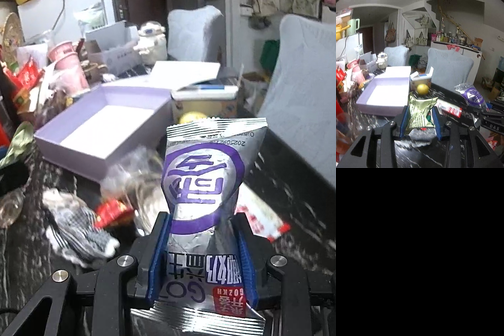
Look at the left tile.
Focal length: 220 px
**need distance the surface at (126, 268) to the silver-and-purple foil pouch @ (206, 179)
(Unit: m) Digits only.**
0.051

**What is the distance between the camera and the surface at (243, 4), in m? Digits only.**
1.552

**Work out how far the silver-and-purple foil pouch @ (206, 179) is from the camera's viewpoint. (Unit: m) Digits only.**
0.098

